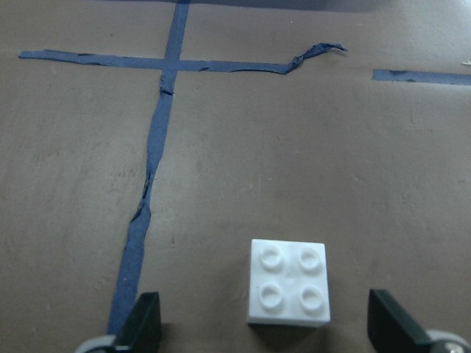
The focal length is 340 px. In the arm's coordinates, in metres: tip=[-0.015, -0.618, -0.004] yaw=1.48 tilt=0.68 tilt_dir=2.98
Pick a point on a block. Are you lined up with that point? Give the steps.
Block: at (288, 270)
Where the gripper would land if lowered vertically: (262, 299)
Offset right in the picture: about 0.009 m
Offset up in the picture: about 0.005 m
Picture right, in the arm's axes = (cos(yaw), sin(yaw)) = (cos(1.48), sin(1.48)) = (0.091, 0.996)
Picture up, in the arm's axes = (-sin(yaw), cos(yaw)) = (-0.996, 0.091)
Move = offset right * picture right + offset up * picture up = 0.009 * (0.091, 0.996) + 0.005 * (-0.996, 0.091) = (-0.004, 0.009) m
Target = tip + move = (-0.015, -0.618) + (-0.004, 0.009) = (-0.019, -0.609) m
Distance to move = sqrt((-0.004)^2 + 0.009^2) = 0.010 m
Lined up (within 0.02 m)? 0.010 < 0.02, so yes
